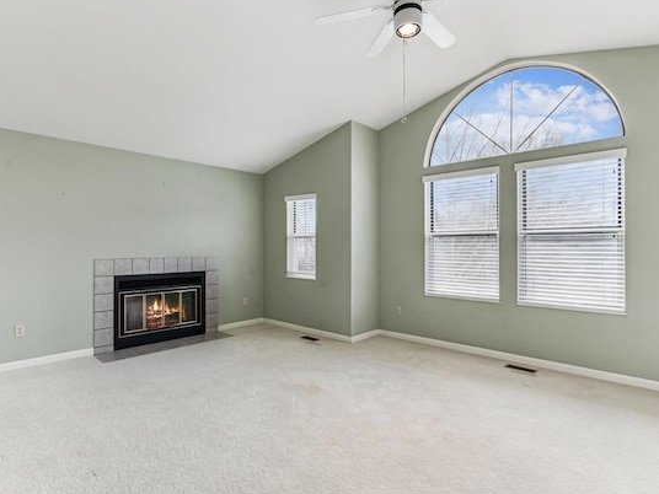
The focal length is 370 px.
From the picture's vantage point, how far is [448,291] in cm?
457

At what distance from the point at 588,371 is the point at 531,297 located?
0.84 m

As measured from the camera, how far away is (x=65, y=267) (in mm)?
4118

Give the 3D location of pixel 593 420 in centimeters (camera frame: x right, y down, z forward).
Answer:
(191, 126, 267)

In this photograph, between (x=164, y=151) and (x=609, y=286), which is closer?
(x=609, y=286)

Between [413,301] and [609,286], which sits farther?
[413,301]

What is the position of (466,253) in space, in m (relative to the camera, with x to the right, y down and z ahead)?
(1.65, 0.08, 4.44)

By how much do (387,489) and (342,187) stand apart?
3595 millimetres

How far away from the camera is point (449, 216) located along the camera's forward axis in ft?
15.0

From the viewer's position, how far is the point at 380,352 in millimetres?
4367

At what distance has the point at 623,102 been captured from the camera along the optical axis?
340cm

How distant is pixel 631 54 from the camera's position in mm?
3369

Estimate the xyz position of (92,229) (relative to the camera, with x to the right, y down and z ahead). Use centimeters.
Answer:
(-274, -21, 430)

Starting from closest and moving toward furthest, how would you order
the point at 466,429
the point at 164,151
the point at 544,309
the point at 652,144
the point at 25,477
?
the point at 25,477, the point at 466,429, the point at 652,144, the point at 544,309, the point at 164,151

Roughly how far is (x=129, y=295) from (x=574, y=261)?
16.6ft

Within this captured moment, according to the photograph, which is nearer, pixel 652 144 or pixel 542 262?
pixel 652 144

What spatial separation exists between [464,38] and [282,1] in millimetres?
1802

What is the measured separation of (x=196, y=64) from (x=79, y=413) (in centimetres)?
298

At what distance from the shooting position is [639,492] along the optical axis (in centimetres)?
190

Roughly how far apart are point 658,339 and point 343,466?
3.06 metres

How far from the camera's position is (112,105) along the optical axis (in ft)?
12.0

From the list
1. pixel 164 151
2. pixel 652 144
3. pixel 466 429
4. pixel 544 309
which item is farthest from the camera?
pixel 164 151

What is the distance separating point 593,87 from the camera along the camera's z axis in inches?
142
